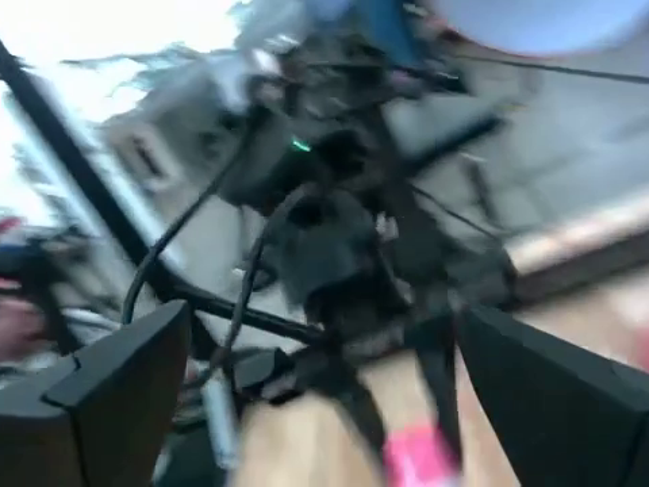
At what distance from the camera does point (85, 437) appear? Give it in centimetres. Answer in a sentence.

Looking through the camera, point (85, 437) is about 5.9 cm away.

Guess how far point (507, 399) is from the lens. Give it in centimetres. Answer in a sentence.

Seen from the camera, point (507, 399) lies at a depth of 9.0 cm.

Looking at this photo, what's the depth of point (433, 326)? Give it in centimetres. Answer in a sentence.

From where the picture was taken, point (433, 326) is about 24.0 cm away.

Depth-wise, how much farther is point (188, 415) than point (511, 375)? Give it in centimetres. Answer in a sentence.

Point (188, 415) is farther from the camera than point (511, 375) by 65.3 cm.

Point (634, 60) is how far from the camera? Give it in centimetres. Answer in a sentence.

In this image, the depth of point (634, 60) is roughly 370.9 cm.

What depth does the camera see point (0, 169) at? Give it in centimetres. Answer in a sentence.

Point (0, 169) appears at a camera distance of 305.8 cm.

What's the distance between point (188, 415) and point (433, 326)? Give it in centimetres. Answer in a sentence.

distance from point (188, 415) to point (433, 326) is roughly 63.6 cm

